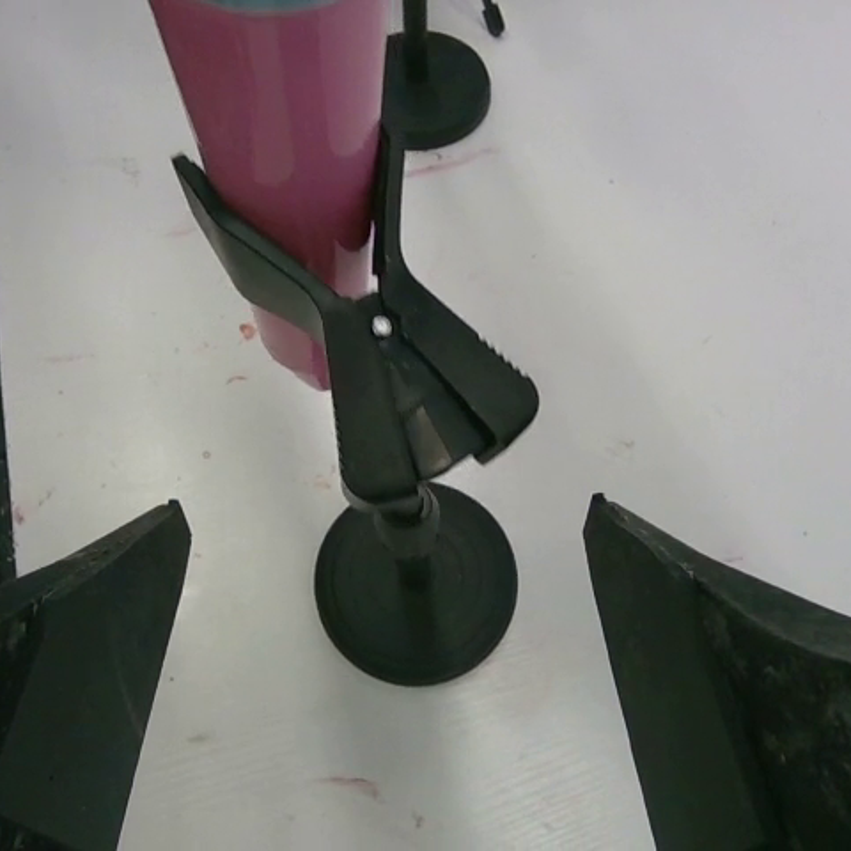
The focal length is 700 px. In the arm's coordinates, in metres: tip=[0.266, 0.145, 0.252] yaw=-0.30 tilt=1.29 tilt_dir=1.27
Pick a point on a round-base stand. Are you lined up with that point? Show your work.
Round-base stand: at (415, 624)
Going straight down, the gripper lands at: (385, 521)
Error right in the picture: about 0.006 m
Error up in the picture: about 0.011 m (as if seen from straight overhead; perspective puts the point's pixel below the landing spot)
Picture right, in the arm's axes = (cos(yaw), sin(yaw)) = (cos(-0.30), sin(-0.30)) = (0.955, -0.296)
Picture up, in the arm's axes = (-sin(yaw), cos(yaw)) = (0.296, 0.955)
Move = error right * picture right + error up * picture up = 0.006 * (0.955, -0.296) + 0.011 * (0.296, 0.955) = (0.009, 0.009) m
Goal = tip + move = (0.266, 0.145) + (0.009, 0.009) = (0.275, 0.154) m
Distance to move = sqrt(0.009^2 + 0.009^2) = 0.013 m
Lined up (within 0.02 m)? 0.013 < 0.02, so yes
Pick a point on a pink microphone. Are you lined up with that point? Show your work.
Pink microphone: at (277, 75)
Going straight down, the gripper lands at: (385, 521)
Error right in the picture: about -0.016 m
Error up in the picture: about 0.059 m
Picture right, in the arm's axes = (cos(yaw), sin(yaw)) = (cos(-0.30), sin(-0.30)) = (0.955, -0.296)
Picture up, in the arm's axes = (-sin(yaw), cos(yaw)) = (0.296, 0.955)
Move = error right * picture right + error up * picture up = -0.016 * (0.955, -0.296) + 0.059 * (0.296, 0.955) = (0.002, 0.061) m
Goal = tip + move = (0.266, 0.145) + (0.002, 0.061) = (0.268, 0.206) m
Distance to move = sqrt(0.002^2 + 0.061^2) = 0.061 m
Lined up (within 0.02 m)? 0.061 >= 0.02, so no
